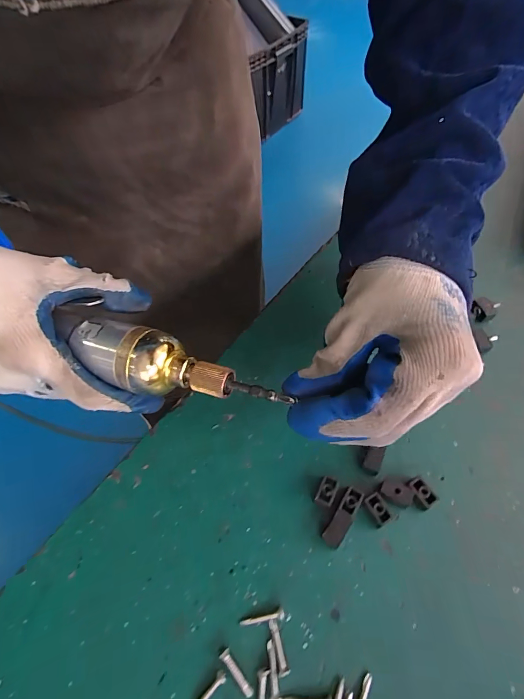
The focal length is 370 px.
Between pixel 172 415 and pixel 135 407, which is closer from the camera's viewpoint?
pixel 135 407

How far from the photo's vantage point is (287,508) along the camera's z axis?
0.786ft

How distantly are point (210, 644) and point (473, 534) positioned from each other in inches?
6.69

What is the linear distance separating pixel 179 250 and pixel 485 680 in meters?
0.48

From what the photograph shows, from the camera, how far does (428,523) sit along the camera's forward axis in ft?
0.77

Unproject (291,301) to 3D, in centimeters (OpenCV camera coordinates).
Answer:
(2.6, -4.2, 32.8)

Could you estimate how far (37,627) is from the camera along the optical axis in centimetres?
20.6

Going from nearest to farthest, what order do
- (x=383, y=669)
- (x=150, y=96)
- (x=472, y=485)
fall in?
(x=383, y=669) → (x=472, y=485) → (x=150, y=96)

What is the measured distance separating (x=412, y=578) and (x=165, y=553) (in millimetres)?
150

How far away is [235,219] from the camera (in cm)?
48.1

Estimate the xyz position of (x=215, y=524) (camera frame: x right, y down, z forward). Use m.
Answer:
(-0.030, 0.112, 0.234)

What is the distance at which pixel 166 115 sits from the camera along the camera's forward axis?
0.33m

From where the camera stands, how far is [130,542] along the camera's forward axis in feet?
0.75

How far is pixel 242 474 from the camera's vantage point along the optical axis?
0.25 m

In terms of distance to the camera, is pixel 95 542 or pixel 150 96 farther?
pixel 150 96

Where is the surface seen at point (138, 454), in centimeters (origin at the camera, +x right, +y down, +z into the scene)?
(-8.7, 7.4, 25.8)

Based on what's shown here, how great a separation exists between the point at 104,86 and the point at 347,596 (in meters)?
0.37

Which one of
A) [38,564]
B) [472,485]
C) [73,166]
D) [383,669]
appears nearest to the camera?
[383,669]

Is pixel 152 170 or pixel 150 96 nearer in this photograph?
pixel 150 96

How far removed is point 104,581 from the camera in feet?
0.72

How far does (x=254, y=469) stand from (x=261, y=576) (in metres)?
0.06

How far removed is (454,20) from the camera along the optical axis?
0.679 feet

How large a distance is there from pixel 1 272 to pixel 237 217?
32.2 centimetres
